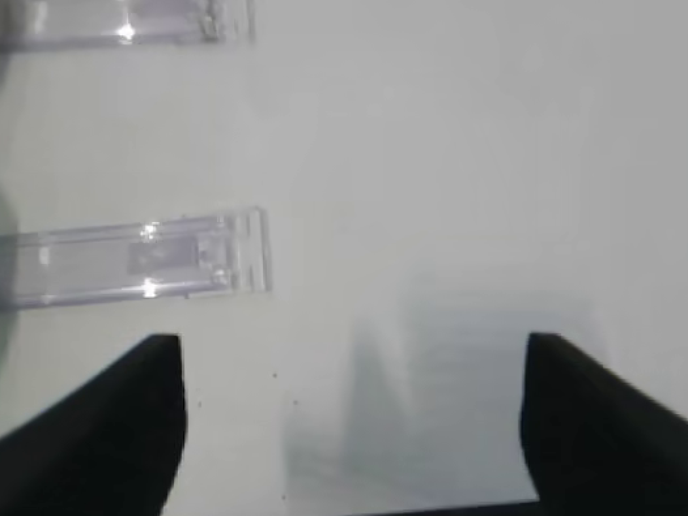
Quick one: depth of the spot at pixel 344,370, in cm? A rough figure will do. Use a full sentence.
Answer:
Along the camera's viewing axis, the spot at pixel 344,370 is 28 centimetres out.
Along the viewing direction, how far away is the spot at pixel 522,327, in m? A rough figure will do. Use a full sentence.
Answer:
In this image, the depth of the spot at pixel 522,327 is roughly 0.29 metres.
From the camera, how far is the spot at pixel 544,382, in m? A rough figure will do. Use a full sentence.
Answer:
The spot at pixel 544,382 is at a depth of 0.11 metres.
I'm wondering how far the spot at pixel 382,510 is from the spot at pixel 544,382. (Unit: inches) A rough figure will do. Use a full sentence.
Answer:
The real-world distance between the spot at pixel 544,382 and the spot at pixel 382,510 is approximately 7 inches.
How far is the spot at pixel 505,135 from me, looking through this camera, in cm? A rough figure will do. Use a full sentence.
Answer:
The spot at pixel 505,135 has a depth from the camera of 31 centimetres.
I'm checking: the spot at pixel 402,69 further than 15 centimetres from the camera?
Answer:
yep
